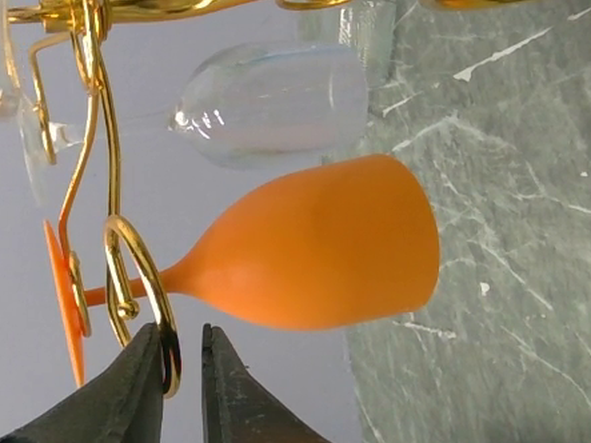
In this image, the depth of pixel (422, 38) is roughly 0.54m.
In this image, the depth of pixel (254, 20) is roughly 0.75m.
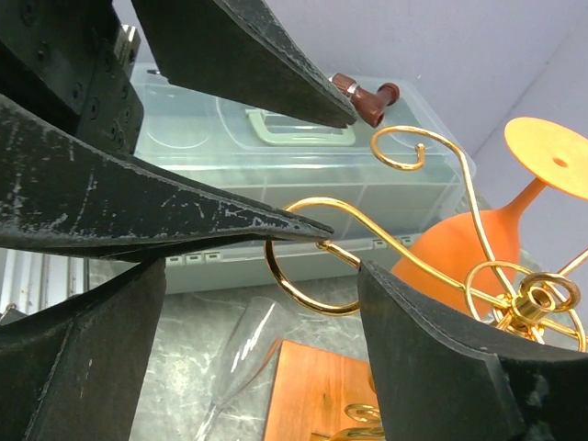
In this image, the depth of pixel (584, 236) is roughly 0.64m.
In this image, the depth of pixel (39, 119) is roughly 0.06m.
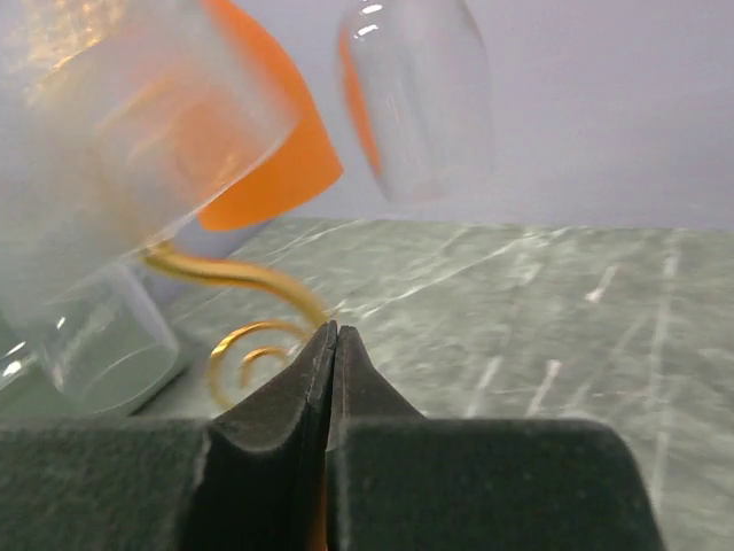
In this image, the depth of pixel (578, 362) is roughly 0.32m.
In this image, the depth of pixel (522, 388) is roughly 0.32m.
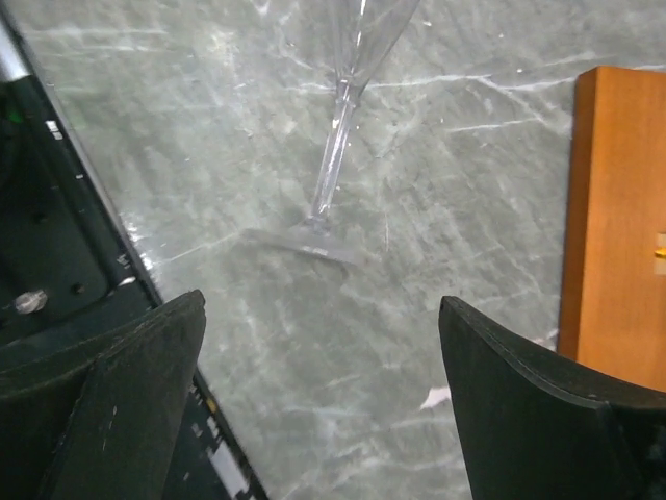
In this image, the depth of pixel (636, 277) is roughly 0.26m.
In this image, the depth of pixel (309, 166) is roughly 0.25m.
